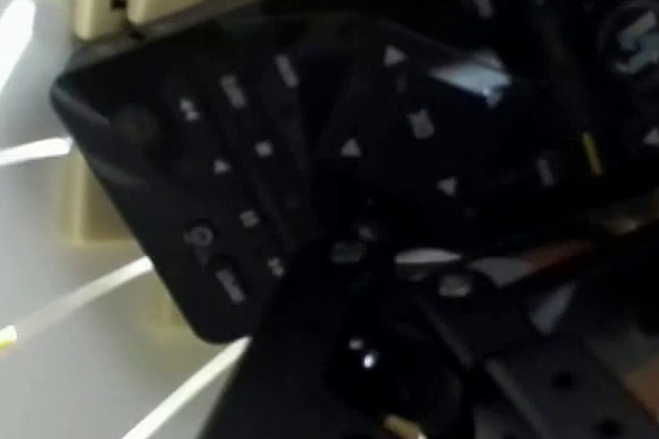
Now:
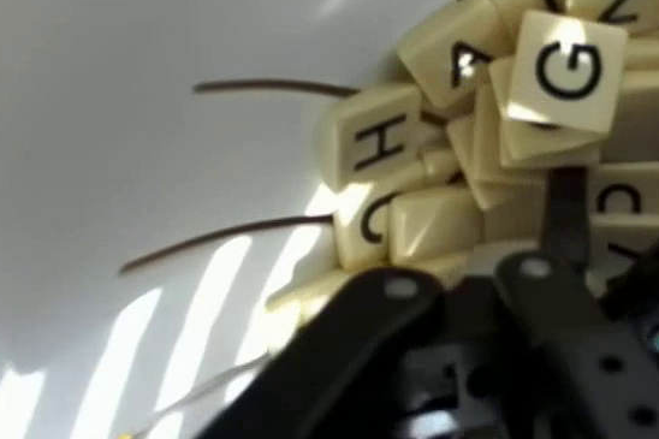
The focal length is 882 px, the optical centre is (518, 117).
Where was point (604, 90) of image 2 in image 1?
out of view
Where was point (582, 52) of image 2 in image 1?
out of view
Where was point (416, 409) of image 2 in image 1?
on the gripper
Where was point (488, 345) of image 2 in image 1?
on the gripper
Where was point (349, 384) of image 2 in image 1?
on the gripper
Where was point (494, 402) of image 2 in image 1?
on the gripper
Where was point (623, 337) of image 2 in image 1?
on the gripper
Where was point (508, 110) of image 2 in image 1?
out of view
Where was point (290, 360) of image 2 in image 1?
on the gripper
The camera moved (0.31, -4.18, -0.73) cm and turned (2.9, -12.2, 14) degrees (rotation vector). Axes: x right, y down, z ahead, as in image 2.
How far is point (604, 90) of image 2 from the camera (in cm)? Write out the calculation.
Same point in image 1: out of view, so can't triangulate
Depth: about 15.3 cm
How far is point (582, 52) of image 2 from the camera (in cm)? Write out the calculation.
Same point in image 1: out of view, so can't triangulate
Depth: about 15.1 cm
